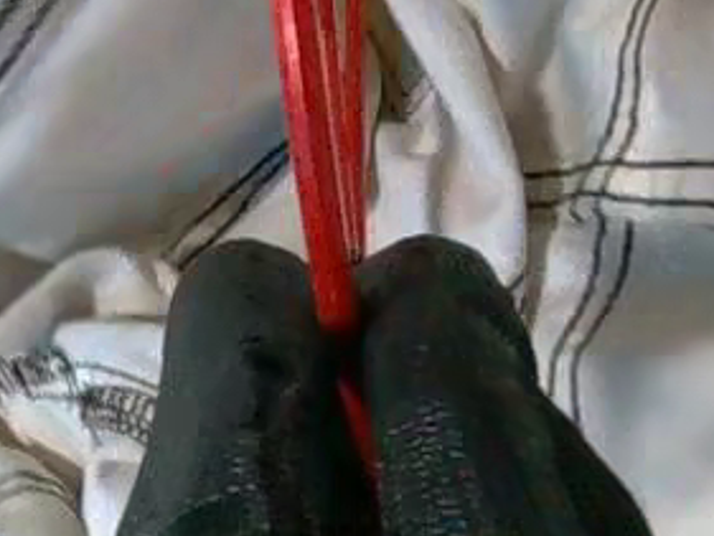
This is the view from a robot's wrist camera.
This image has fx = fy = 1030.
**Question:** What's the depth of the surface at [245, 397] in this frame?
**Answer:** Roughly 7.1 centimeters

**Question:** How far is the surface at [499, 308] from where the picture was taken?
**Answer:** Roughly 8.7 centimeters

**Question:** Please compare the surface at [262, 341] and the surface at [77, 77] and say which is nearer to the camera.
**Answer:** The surface at [262, 341]

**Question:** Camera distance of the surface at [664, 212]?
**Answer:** Roughly 16.9 centimeters

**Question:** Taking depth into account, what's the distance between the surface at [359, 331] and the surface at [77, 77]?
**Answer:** Roughly 12.8 centimeters

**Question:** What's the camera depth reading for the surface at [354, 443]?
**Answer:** Roughly 7.4 centimeters

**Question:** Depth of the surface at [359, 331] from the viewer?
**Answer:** Roughly 8.7 centimeters

